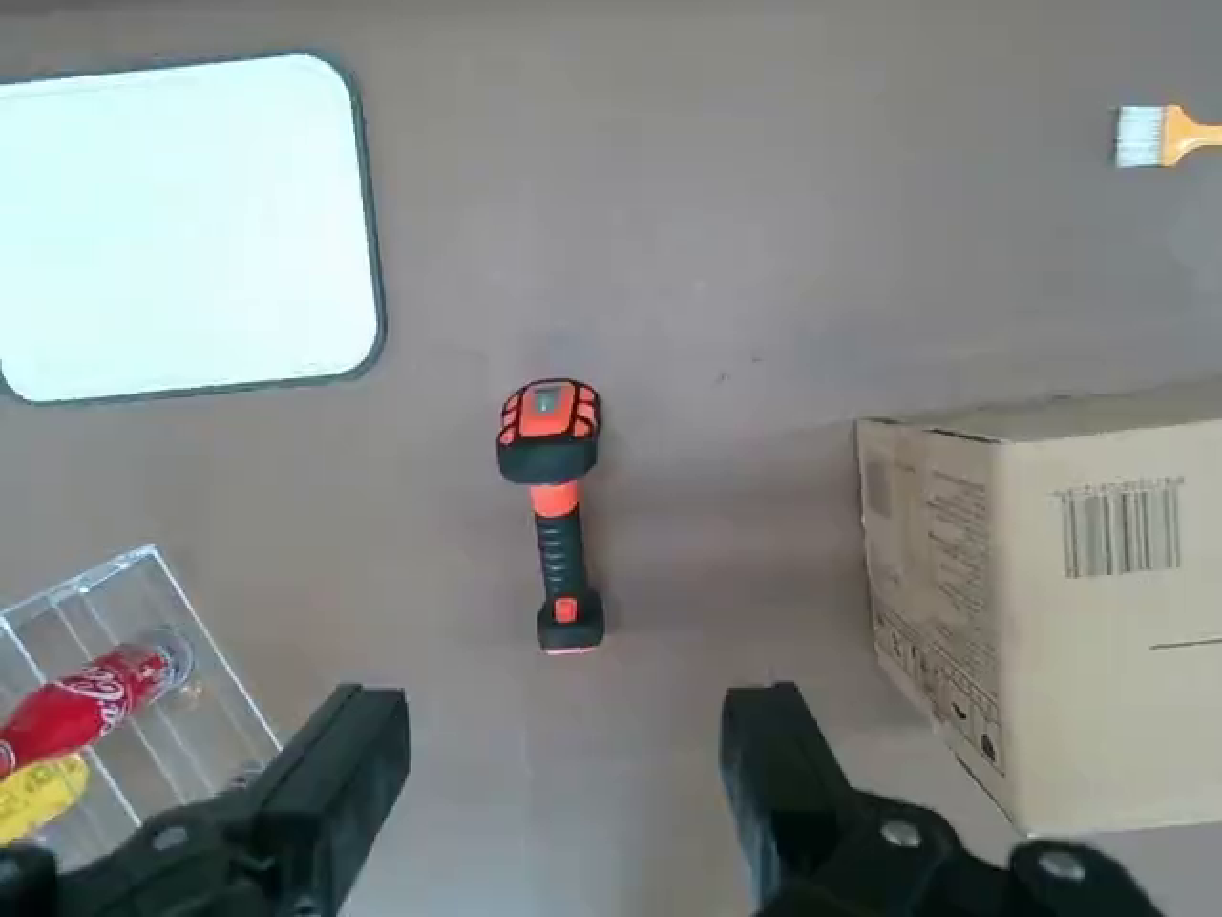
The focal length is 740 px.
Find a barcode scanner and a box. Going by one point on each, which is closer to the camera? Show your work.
Barcode scanner: pixel (554, 415), depth ≈ 49.6 cm
Box: pixel (1045, 539), depth ≈ 34.8 cm
Comparison: 34.8 < 49.6
Closer: box
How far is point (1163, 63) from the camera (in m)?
0.54
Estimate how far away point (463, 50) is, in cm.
54.8
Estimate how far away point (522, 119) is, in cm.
55.3
